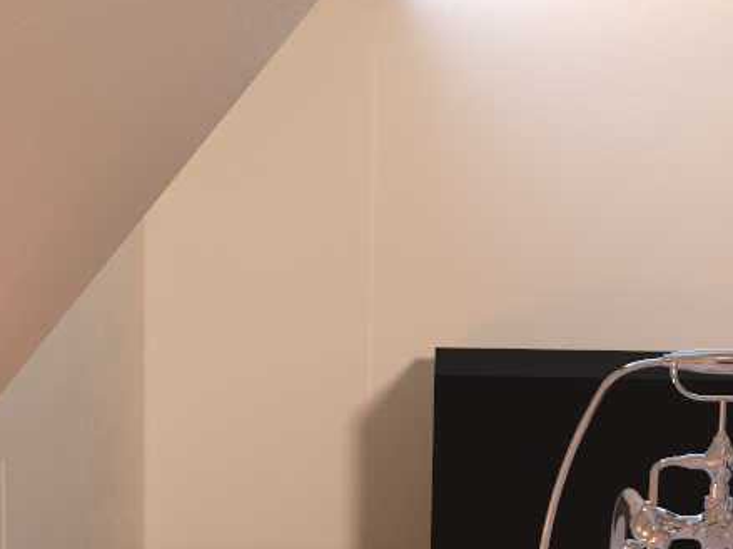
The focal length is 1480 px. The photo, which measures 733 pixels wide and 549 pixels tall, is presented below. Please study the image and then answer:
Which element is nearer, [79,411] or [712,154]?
[79,411]

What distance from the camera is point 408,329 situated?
15.9ft

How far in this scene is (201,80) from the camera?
2.05m

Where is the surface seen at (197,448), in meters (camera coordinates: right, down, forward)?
(-0.56, 0.58, 4.90)

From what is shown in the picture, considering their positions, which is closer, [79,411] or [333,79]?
[79,411]

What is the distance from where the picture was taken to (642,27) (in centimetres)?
477

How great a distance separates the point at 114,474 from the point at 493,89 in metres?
1.71

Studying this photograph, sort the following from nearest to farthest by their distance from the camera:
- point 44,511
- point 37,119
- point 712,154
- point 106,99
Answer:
point 37,119 → point 106,99 → point 44,511 → point 712,154

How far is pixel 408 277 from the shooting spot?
4834 mm

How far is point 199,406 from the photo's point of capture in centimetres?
489

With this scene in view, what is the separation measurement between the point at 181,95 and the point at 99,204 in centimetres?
19

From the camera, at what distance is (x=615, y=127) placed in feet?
15.7

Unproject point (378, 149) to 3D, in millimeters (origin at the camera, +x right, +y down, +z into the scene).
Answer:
(40, -403, 4823)

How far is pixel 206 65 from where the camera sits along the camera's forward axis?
2013mm

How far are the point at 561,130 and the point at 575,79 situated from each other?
0.17 meters

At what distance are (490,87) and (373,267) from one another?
0.69 meters

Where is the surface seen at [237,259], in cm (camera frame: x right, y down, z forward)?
(-42, -5, 486)

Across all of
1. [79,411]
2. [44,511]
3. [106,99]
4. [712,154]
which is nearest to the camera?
[106,99]

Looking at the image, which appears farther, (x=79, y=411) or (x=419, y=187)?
(x=419, y=187)

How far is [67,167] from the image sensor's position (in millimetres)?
1745

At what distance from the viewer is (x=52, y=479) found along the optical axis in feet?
12.3

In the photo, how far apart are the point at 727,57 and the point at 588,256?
2.54ft

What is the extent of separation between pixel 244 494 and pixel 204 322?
0.59m
